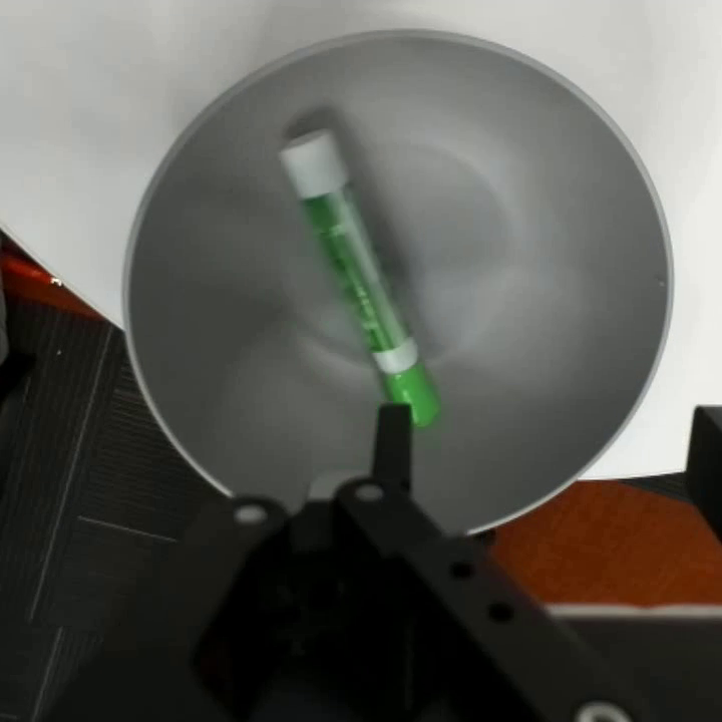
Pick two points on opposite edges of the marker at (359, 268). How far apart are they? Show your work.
Actual size ≈ 11.8 cm
Opposite edges: (301, 136), (428, 423)
Apparent size = √((428 − 301)² + (423 − 136)²) = 314 px
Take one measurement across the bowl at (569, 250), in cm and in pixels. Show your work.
Actual size ≈ 16.5 cm
Opposite edges: (130, 232), (669, 317)
Apparent size = √((669 − 130)² + (317 − 232)²) = 546 px
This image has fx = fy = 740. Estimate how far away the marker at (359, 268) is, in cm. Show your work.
Depth = focal length × actual size ÷ apparent size = 740 × 11.8 ÷ 314 = 27.8 cm
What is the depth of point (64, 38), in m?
0.237
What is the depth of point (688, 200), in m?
0.287
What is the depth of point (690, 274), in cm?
30.3
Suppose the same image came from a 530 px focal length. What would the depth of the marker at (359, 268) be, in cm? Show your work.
Depth = focal length × actual size ÷ apparent size = 530 × 11.8 ÷ 314 = 19.9 cm
